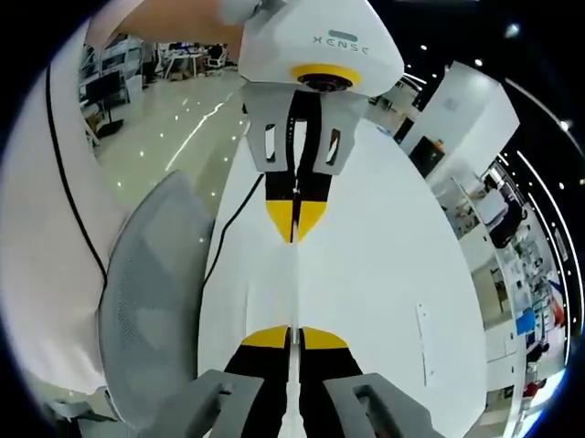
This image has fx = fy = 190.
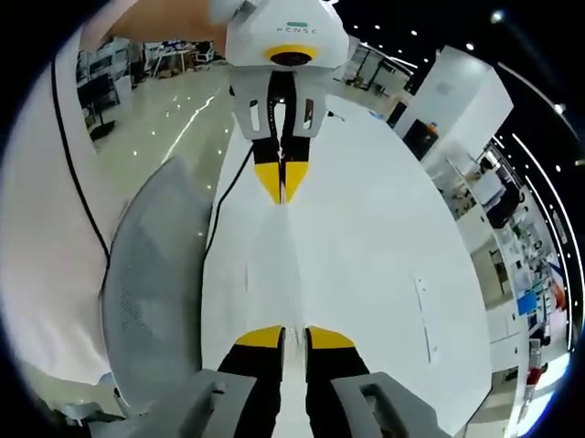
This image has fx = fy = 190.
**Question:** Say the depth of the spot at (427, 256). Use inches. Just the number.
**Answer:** 22.7

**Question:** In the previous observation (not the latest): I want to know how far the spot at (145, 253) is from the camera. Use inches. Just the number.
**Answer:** 9.7

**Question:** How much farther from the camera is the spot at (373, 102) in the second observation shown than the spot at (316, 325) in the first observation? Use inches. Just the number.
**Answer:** 147.3

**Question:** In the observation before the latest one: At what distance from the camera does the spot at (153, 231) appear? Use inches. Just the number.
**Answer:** 10.6

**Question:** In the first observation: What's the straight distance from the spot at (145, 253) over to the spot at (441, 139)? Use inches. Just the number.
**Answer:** 123.2

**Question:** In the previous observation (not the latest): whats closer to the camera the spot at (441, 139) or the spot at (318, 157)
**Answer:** spot at (318, 157)

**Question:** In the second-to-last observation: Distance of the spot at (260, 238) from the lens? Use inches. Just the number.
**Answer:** 17.4

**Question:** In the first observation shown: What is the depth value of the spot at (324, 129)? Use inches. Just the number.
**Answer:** 4.7

